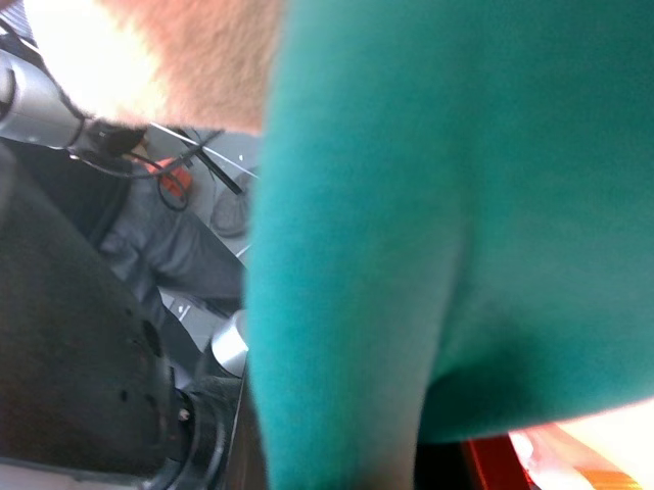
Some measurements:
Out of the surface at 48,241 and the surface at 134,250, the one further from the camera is the surface at 134,250.
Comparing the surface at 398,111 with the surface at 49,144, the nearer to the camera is the surface at 398,111.
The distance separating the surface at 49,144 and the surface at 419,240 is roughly 0.365 meters.
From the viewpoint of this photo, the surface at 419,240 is 0.065 meters away.
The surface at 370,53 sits 0.063 meters from the camera.
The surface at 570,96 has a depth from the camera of 0.065 meters.
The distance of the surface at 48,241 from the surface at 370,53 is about 0.171 meters.
